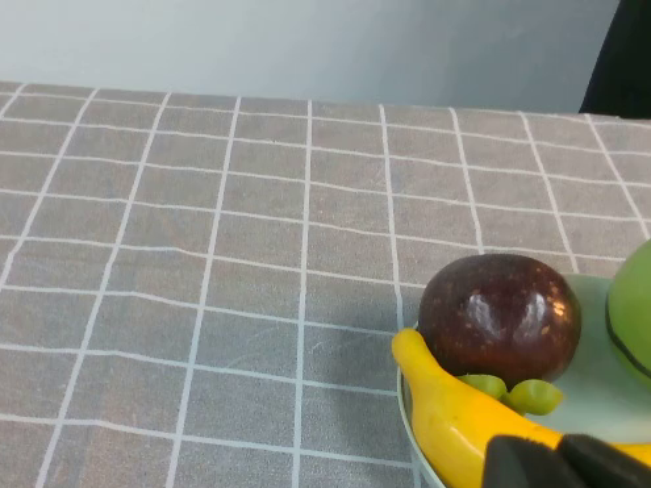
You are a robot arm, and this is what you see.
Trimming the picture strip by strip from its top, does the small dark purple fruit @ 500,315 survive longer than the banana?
No
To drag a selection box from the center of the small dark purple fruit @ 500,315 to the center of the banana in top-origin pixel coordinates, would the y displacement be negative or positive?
Positive
